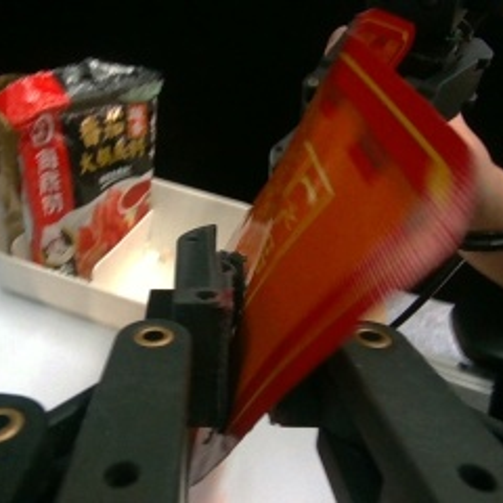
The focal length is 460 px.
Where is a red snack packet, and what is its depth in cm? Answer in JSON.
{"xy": [76, 110], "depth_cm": 36.2}
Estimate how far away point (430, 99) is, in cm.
20.5
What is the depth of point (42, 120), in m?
0.35
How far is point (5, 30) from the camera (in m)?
1.13
